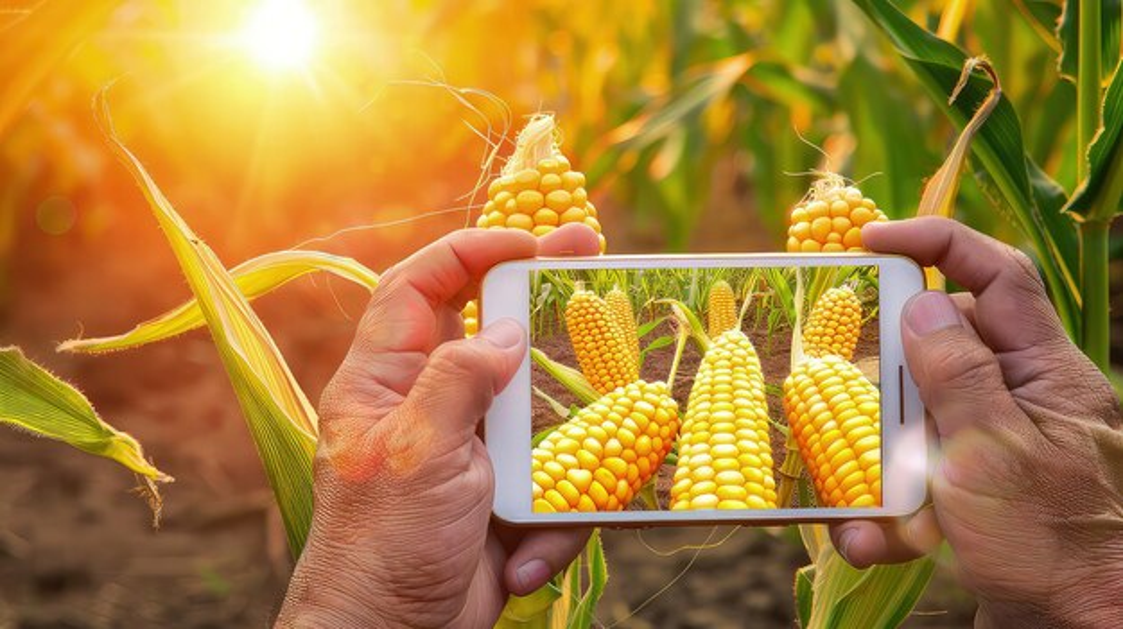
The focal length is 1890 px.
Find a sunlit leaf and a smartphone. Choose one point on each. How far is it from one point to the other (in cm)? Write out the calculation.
Sunlit leaf: at (241, 355), depth ~ 67.6 cm
Smartphone: at (707, 391), depth ~ 65.2 cm
Difference across the image ~ 16.6 cm
Depth difference = 67.6 - 65.2 = 2.4 cm
Total distance = sqrt(difference across the image**2 + depth difference**2) = sqrt(16.6**2 + 2.4**2) = 16.8 cm
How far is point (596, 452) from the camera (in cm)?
64.7
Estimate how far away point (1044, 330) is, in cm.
62.8
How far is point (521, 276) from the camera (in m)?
0.643
